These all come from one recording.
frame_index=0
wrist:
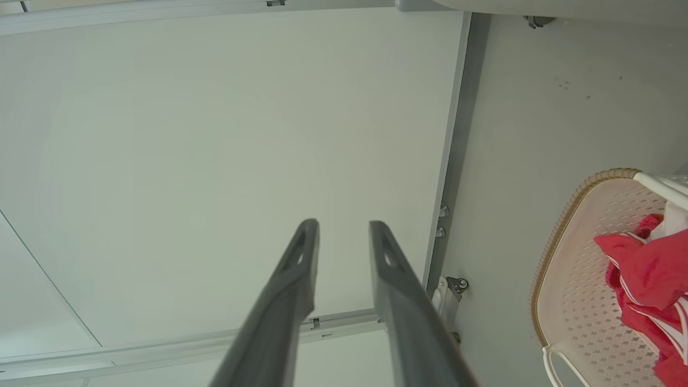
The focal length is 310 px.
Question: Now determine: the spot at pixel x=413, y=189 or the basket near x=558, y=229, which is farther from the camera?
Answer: spot at pixel x=413, y=189

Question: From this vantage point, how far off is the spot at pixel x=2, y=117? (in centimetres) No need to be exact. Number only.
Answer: 61

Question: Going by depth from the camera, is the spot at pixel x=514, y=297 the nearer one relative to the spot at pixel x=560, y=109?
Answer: no

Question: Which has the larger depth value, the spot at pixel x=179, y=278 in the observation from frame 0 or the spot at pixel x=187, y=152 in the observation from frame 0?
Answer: spot at pixel x=179, y=278 in the observation from frame 0

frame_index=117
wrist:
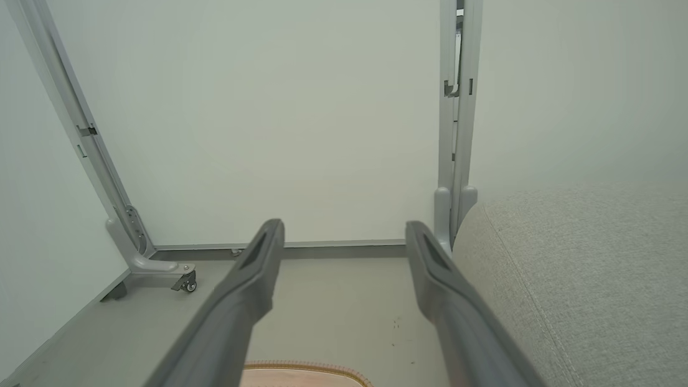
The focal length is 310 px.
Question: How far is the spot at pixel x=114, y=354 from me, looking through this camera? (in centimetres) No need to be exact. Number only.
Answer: 71

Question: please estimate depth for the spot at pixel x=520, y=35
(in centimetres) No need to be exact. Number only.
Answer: 65

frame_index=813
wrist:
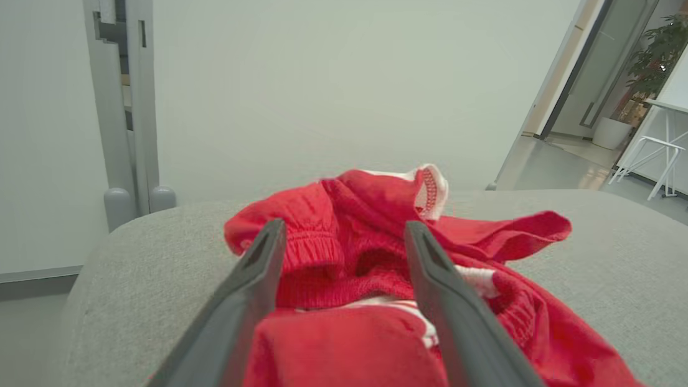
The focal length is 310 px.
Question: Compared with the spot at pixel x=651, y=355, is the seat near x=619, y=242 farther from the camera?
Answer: yes

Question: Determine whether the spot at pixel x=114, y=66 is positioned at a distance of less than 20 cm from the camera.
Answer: no

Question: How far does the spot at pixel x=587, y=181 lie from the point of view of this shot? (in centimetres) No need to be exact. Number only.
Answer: 267

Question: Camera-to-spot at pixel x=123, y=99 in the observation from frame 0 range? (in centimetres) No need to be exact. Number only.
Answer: 65

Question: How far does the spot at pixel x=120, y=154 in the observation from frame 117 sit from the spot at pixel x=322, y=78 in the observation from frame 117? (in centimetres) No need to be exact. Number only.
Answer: 65

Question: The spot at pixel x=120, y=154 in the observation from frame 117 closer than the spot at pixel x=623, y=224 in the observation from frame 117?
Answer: no

